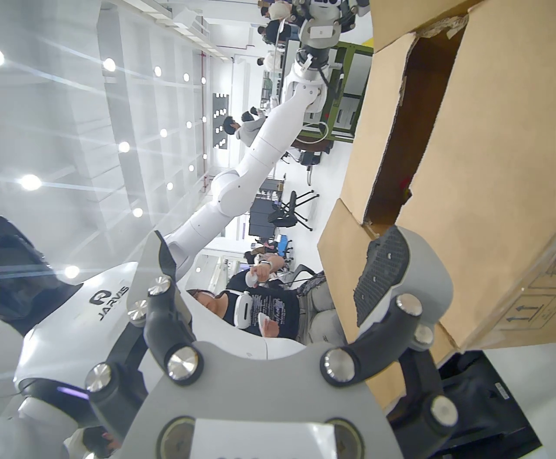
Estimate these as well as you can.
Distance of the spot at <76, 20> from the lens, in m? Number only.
2.937
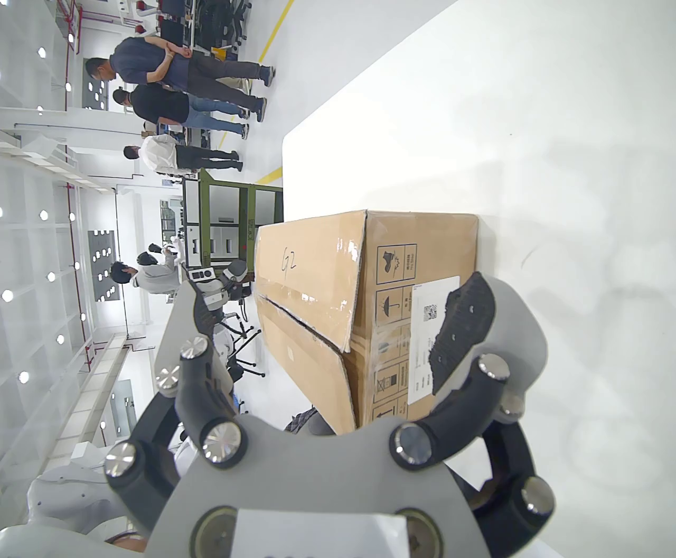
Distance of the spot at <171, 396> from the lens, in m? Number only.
0.077
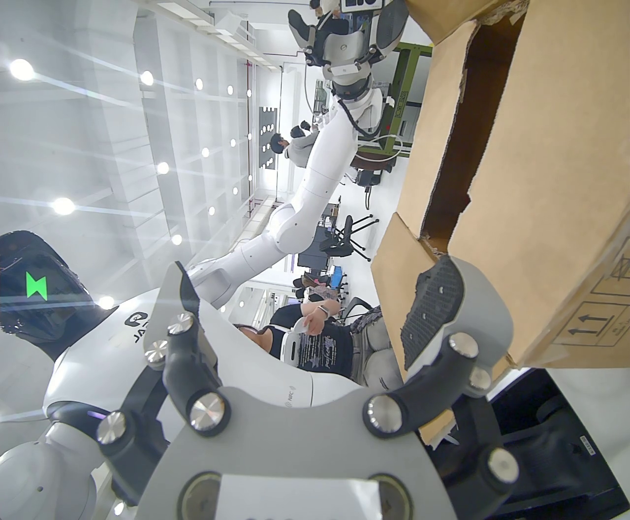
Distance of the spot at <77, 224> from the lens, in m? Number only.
3.410
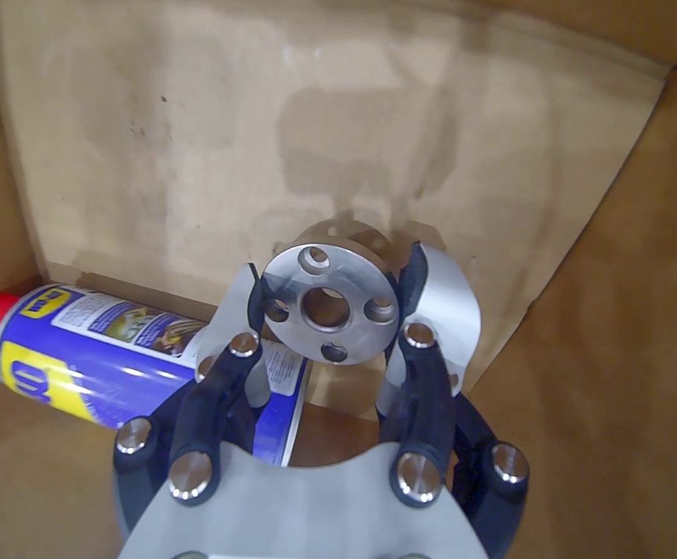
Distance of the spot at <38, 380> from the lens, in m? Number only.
0.130
